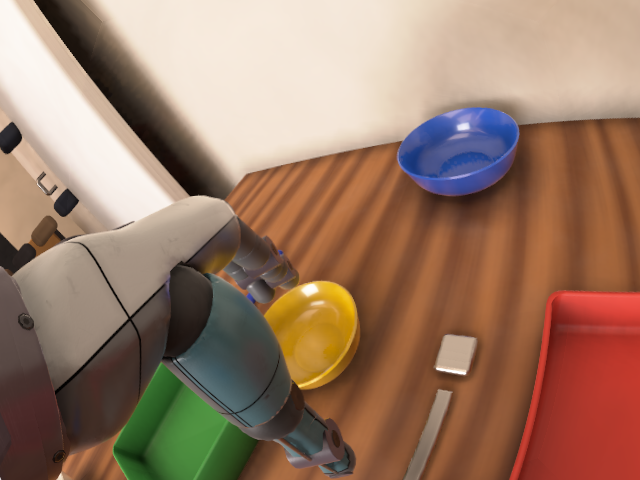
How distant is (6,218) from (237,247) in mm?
3143

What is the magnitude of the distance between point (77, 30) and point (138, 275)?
0.855 m

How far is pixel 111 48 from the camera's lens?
52.1cm

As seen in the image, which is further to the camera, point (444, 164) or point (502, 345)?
point (444, 164)

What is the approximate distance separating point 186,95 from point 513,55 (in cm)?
56.7

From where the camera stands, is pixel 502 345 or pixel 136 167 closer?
pixel 502 345

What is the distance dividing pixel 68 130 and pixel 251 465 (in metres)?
0.787

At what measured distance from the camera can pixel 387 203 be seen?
36.7cm

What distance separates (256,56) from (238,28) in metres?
0.054

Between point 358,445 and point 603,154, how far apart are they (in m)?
0.358

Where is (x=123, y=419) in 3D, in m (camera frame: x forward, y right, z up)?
(0.063, -0.050, -0.046)

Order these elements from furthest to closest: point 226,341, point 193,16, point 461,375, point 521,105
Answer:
1. point 193,16
2. point 521,105
3. point 461,375
4. point 226,341

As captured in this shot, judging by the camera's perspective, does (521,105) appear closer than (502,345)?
No

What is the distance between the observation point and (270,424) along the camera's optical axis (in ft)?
0.349

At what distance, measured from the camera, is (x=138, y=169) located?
560mm

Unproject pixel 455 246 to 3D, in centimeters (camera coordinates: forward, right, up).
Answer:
(27.5, 12.3, -0.6)

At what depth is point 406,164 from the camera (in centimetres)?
33.7

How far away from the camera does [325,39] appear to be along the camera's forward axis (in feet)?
1.205

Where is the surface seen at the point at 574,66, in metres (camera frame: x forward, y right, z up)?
(0.242, 0.281, 0.192)

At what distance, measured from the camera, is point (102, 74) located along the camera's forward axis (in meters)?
0.606

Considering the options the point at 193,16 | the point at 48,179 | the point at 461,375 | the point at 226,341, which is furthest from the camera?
the point at 48,179

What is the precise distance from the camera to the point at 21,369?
0.121 feet

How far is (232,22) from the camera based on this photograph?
392 mm
